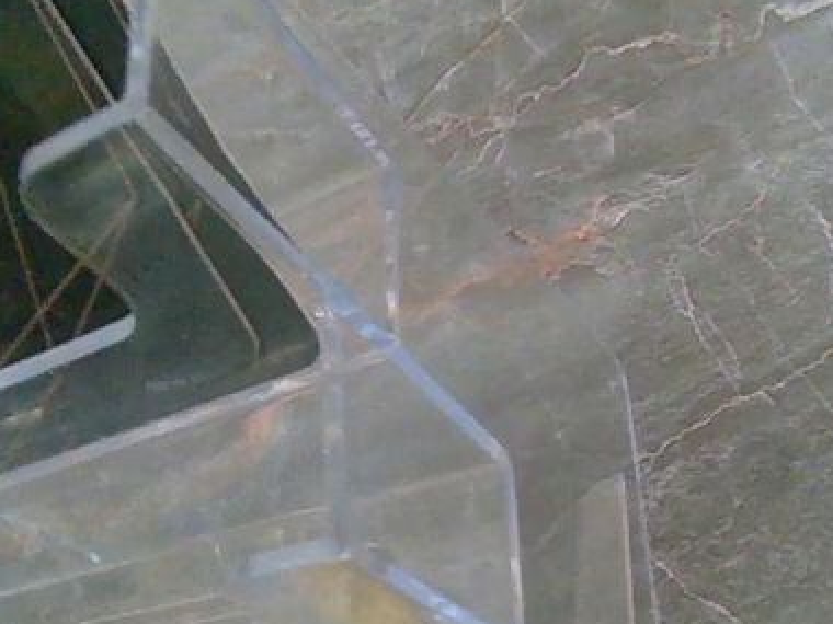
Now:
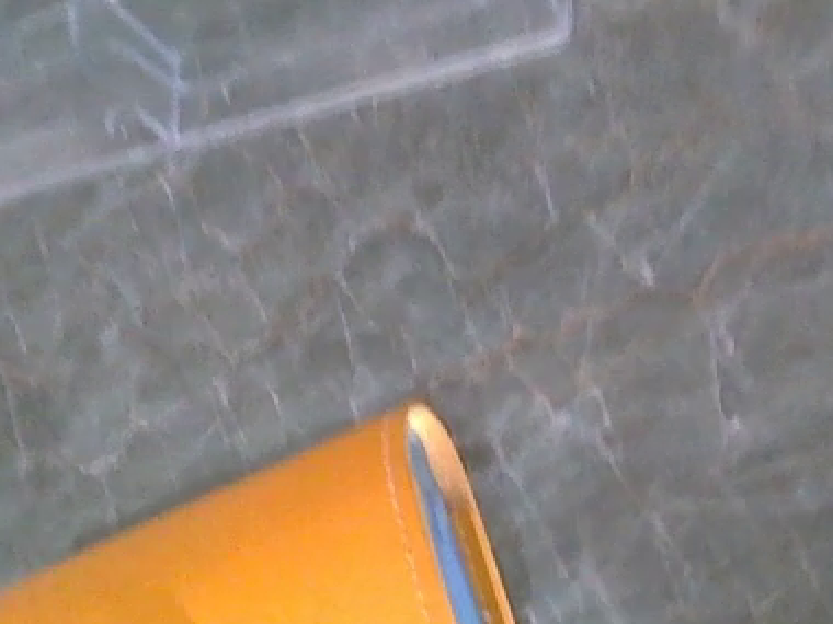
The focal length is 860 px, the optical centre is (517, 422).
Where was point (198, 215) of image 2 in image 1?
out of view
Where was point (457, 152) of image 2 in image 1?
out of view
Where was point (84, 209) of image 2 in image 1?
out of view
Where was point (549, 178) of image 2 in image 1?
out of view
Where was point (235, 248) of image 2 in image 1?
out of view
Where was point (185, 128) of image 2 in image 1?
out of view
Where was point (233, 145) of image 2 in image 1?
out of view
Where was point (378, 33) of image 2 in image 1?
out of view
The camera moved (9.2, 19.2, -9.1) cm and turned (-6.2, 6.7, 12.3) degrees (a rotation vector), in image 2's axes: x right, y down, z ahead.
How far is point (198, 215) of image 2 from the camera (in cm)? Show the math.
Match in image 1: out of view, so can't triangulate
Estimated depth ≈ 19.7 cm
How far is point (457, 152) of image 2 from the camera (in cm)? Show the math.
Match in image 1: out of view, so can't triangulate
Estimated depth ≈ 17.1 cm
